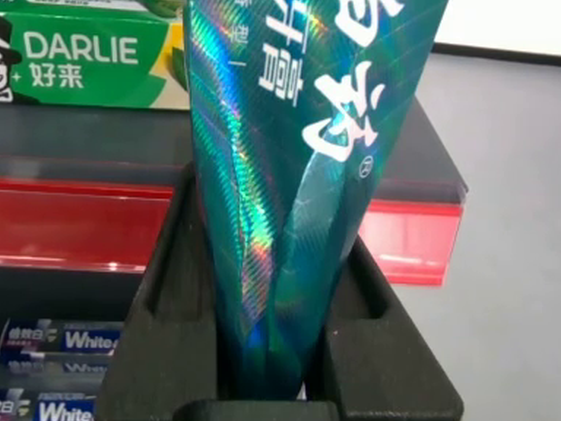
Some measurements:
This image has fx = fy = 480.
Input: If I'm looking through this camera, how far away is the surface at x=522, y=100?
Output: Roughly 2.06 m
Input: Say the depth of the surface at x=504, y=88.
Output: Roughly 2.10 m
Input: distance camera the surface at x=65, y=50
Output: Roughly 0.21 m
Input: In this picture, how far from the camera is the surface at x=132, y=27?
Output: Roughly 0.20 m
Input: Quick one: depth of the surface at x=121, y=183?
Output: Roughly 0.20 m
Input: what depth is the surface at x=497, y=154 at
Output: Roughly 1.79 m
Input: The surface at x=479, y=313 — depth?
Output: Roughly 1.24 m
